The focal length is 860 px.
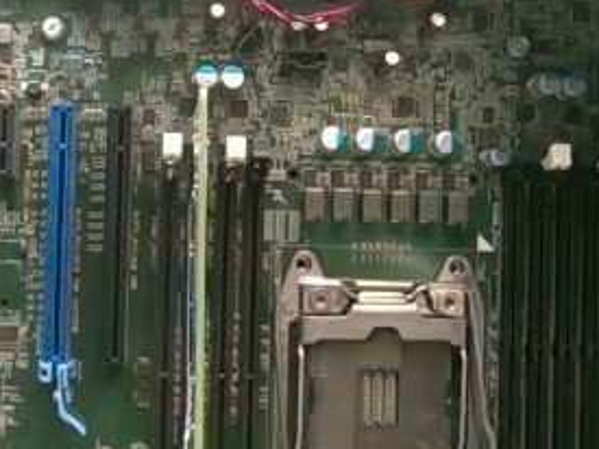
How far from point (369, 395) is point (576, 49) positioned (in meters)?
0.149

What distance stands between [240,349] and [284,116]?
8.5cm

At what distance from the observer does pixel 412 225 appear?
0.322 m

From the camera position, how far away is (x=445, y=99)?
0.327 m

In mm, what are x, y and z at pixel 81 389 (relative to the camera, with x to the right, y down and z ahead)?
(-77, 59, 297)

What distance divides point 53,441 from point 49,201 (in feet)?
0.280

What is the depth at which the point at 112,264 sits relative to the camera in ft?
0.981

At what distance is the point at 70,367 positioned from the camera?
0.951 feet

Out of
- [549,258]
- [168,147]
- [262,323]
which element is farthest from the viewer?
[549,258]

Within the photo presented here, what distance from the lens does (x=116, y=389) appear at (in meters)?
0.299

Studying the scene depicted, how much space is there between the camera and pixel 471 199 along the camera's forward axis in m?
0.327

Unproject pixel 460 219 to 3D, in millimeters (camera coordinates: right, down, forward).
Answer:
(57, -2, 322)

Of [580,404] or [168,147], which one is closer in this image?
[168,147]

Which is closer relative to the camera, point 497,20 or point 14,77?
point 14,77

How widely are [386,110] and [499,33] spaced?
51 mm

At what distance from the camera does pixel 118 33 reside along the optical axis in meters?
0.305

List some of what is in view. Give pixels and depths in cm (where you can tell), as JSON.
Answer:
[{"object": "ram", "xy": [201, 312]}, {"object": "open CPU socket", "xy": [377, 395], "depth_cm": 31.5}]

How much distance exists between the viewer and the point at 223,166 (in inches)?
12.02
